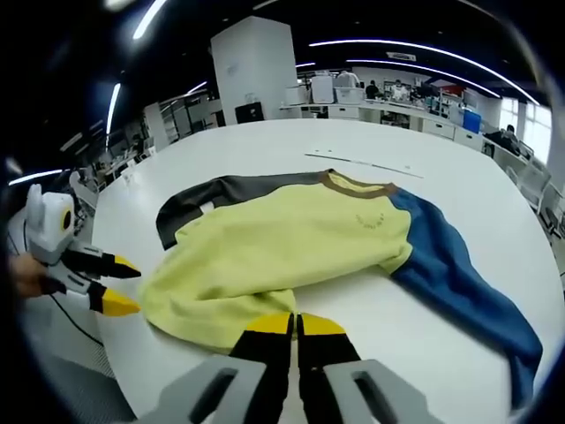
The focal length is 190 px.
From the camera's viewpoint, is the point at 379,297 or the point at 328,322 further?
the point at 379,297

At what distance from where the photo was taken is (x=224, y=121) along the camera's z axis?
110.53 inches

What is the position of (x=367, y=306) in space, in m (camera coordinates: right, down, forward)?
(0.070, 0.073, 0.150)

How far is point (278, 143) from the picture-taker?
1.914ft

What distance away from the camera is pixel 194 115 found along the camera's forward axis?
4.60 m

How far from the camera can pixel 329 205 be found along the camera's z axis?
0.858 ft

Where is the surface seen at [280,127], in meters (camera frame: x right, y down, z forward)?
(-0.055, -0.499, 0.844)

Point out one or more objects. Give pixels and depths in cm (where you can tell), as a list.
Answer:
- white pillar [257, 76]: 201.3 cm
- blue sleeve [451, 265]

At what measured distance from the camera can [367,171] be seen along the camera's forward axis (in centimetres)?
35.3

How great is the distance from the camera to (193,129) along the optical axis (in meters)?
4.77

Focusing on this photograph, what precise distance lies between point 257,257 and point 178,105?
21.919 ft

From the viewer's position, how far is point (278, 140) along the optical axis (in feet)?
2.06

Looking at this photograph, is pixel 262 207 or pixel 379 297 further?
pixel 262 207

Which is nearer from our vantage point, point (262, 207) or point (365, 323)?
point (365, 323)

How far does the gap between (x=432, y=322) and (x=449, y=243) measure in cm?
10.7

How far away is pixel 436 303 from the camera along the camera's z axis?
5.12 inches

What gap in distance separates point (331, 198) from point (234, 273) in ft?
0.60

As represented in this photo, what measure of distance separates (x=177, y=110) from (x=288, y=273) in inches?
262.45
